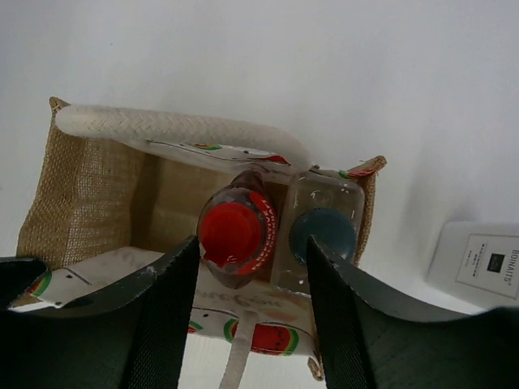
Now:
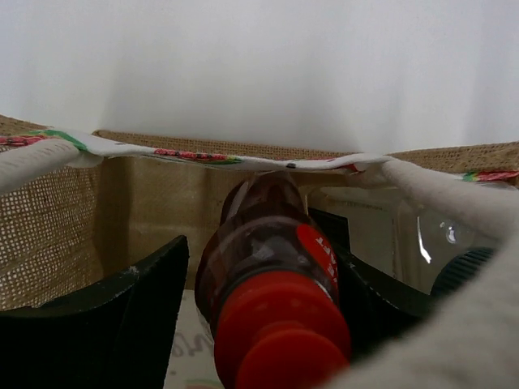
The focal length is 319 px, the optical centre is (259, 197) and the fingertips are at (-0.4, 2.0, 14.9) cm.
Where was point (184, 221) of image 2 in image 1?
[192, 212]
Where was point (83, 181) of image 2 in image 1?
[131, 168]
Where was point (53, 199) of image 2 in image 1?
[113, 172]
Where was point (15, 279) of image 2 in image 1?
[85, 212]
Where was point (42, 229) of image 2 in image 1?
[104, 187]
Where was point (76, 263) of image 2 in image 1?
[118, 218]
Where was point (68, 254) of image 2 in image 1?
[115, 209]
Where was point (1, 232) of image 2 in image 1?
[85, 182]
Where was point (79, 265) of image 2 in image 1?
[119, 220]
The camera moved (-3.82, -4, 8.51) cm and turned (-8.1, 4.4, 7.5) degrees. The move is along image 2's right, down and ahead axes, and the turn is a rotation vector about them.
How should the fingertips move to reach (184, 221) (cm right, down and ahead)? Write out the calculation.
Match in image 1: (192, 212)
Lens distortion: small
With the camera's turn undone = (192, 212) rotated by (8.1, -4.4, -7.5) degrees = (165, 177)
Disparity in y = 177 - 221 = -44 px
Pixels from centre = 177 - 197 = -20 px
Depth = (focal length * move down - pixels from centre * move ahead) / disparity = (319 * (-4) - (-20) * 8.51) / (-44) = (-1276 - (-170.2)) / (-44) = -1105.8 / (-44) = 25.1 cm
Right of the camera = (x - centre x) * depth / focal length = (184 - 259) * 25.1 / 319 = -5.9 cm
Down from the camera = (y - centre y) * depth / focal length = (221 - 197) * 25.1 / 319 = 1.9 cm
Offset = (right, down, depth) - fingertips = (-5.9, 1.9, 25.1) - (-0.4, 2.0, 14.9) = (-5.5, -0.1, 10.2) cm
Between the fingers? no
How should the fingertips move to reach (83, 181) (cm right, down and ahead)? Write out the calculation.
Match in image 1: (131, 168)
Lens distortion: small
With the camera's turn undone = (131, 168) rotated by (8.1, -4.4, -7.5) degrees = (93, 140)
Disparity in y = 140 - 181 = -41 px
Pixels from centre = 140 - 197 = -57 px
Depth = (focal length * move down - pixels from centre * move ahead) / disparity = (319 * (-4) - (-57) * 8.51) / (-41) = (-1276 - (-485.07)) / (-41) = -790.93 / (-41) = 19.3 cm
Right of the camera = (x - centre x) * depth / focal length = (83 - 259) * 19.3 / 319 = -10.6 cm
Down from the camera = (y - centre y) * depth / focal length = (181 - 197) * 19.3 / 319 = -1.0 cm
Offset = (right, down, depth) - fingertips = (-10.6, -1.0, 19.3) - (-0.4, 2.0, 14.9) = (-10.2, -3.0, 4.4) cm
Between the fingers? no
